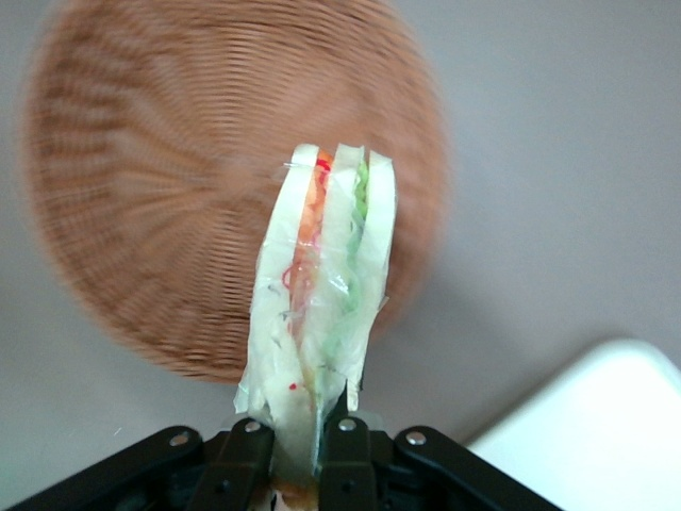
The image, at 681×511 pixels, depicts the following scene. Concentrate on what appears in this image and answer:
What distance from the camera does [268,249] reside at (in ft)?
0.45

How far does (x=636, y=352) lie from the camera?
0.30m

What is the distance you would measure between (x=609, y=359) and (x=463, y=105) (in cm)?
21.5

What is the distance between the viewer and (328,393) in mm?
124

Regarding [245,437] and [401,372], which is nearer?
[245,437]

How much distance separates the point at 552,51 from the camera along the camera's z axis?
27.7 centimetres

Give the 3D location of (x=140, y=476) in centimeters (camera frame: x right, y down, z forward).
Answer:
(-4.7, 5.0, 9.5)

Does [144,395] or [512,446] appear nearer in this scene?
[512,446]

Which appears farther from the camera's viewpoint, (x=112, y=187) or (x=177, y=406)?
(x=177, y=406)

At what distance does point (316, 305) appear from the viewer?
0.426 feet

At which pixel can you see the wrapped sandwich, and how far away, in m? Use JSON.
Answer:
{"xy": [320, 289], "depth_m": 0.131}

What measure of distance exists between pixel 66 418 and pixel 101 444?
4.2 cm

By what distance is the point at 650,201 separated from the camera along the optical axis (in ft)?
0.94

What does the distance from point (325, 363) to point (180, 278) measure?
24.3 centimetres

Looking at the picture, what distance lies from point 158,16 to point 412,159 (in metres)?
0.20

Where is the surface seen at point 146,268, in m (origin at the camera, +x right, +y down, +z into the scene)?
(-0.159, 0.006, 0.332)

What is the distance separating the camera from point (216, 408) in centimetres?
36.8

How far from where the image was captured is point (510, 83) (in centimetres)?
28.4
